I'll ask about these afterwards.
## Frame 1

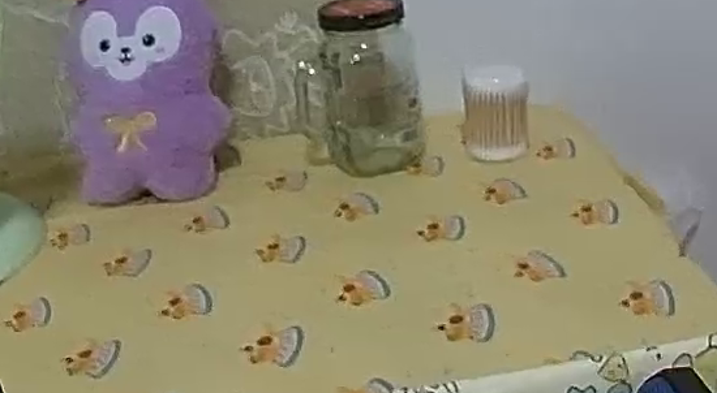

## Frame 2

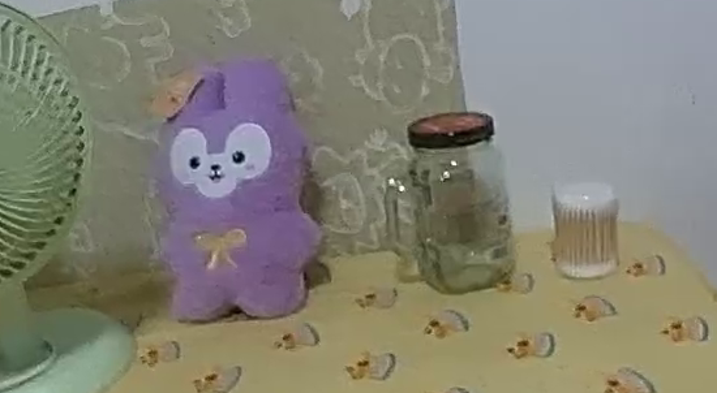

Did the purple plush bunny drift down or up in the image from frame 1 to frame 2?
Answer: Down
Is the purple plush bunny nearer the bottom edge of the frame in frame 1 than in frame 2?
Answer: No
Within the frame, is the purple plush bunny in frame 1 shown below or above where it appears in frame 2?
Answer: Above
